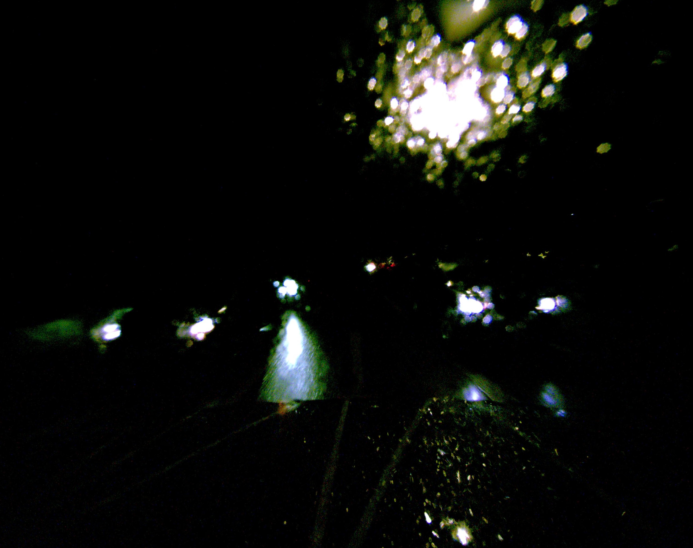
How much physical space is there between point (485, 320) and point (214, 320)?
4.69 metres

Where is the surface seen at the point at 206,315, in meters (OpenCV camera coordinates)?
(-2.19, 0.60, 3.76)

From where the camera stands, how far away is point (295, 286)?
11041mm

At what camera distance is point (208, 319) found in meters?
3.81

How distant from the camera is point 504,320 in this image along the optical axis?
14.4 feet

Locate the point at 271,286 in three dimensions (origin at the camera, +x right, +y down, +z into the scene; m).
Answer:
(-2.09, 0.27, 6.67)

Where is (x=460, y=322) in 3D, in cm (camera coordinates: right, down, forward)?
(216, 88, 466)

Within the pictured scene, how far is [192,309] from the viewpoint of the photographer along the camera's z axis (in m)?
4.16

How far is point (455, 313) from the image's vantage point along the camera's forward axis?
15.5 ft

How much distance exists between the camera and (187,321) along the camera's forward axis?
12.3 feet

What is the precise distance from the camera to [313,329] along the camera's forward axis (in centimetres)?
704

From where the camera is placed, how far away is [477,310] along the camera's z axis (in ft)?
14.8

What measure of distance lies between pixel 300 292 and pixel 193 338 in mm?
7964

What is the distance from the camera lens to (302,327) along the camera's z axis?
24.3 ft
